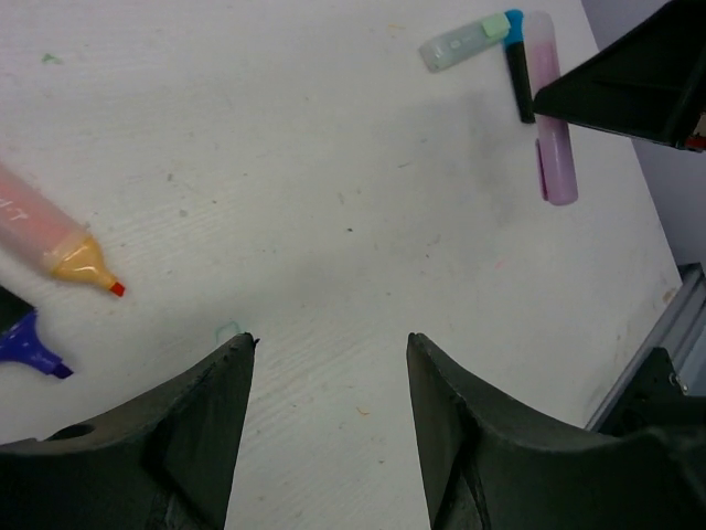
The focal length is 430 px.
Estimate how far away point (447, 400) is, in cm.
9.2
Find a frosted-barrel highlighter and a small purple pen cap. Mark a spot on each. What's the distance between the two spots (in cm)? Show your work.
Frosted-barrel highlighter: pixel (38, 231), depth ~ 16.7 cm
Small purple pen cap: pixel (555, 157), depth ~ 26.2 cm
Offset in the image plane ~ 25.2 cm
Depth offset = 26.2 - 16.7 = 9.5 cm
Distance = sqrt(offset in the image plane**2 + depth offset**2) = sqrt(25.2**2 + 9.5**2) = 26.9 cm
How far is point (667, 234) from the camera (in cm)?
60.3
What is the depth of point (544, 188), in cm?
27.2
